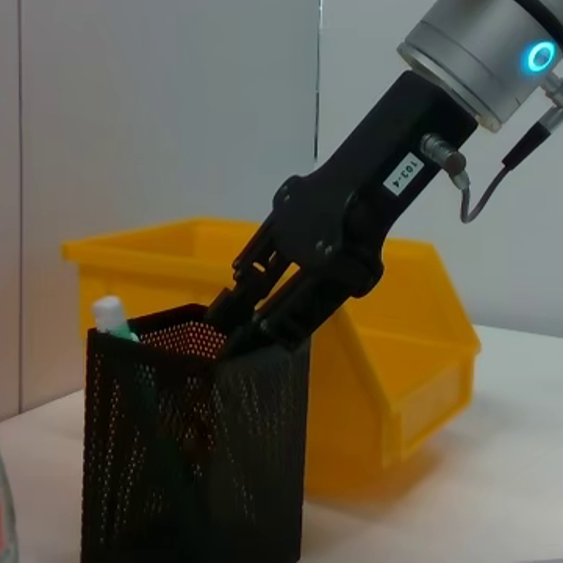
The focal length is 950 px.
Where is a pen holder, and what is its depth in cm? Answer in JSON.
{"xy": [194, 437], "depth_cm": 37.8}
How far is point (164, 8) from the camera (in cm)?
71.1
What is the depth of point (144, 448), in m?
0.389
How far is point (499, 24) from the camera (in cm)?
37.1
